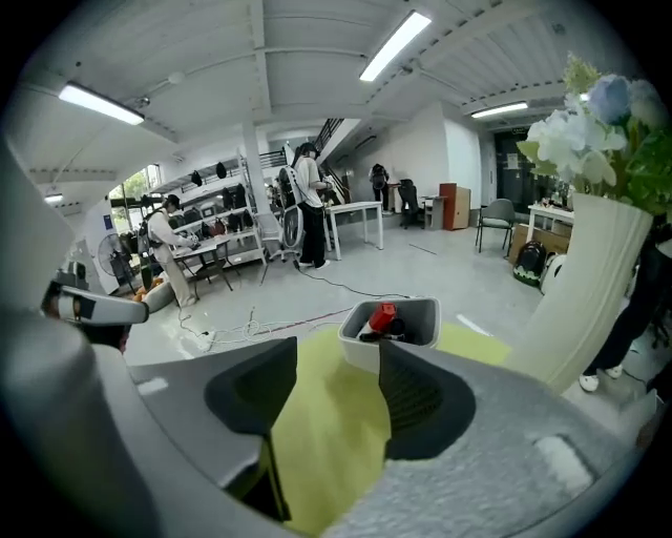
Where along the depth axis is the point at (x=348, y=349), counting from the camera, in meters?
0.20 meters
Find the depth of the point at (x=407, y=197). Give it in meters.
3.18 meters
Depth estimate for the point at (x=252, y=174), please. Give it in meters.
2.55 meters
Compare the point at (x=333, y=251) with the point at (x=300, y=409): which one is closer to the camera?
the point at (x=300, y=409)
need distance the point at (x=300, y=409) to the point at (x=333, y=251)
Give it in meters.
2.60 meters
Find the depth of the point at (x=439, y=214). Give it in meters.
2.99 meters
Estimate the distance that separates the point at (x=348, y=349) and the point at (x=415, y=189). Give it in meters.
3.74 meters
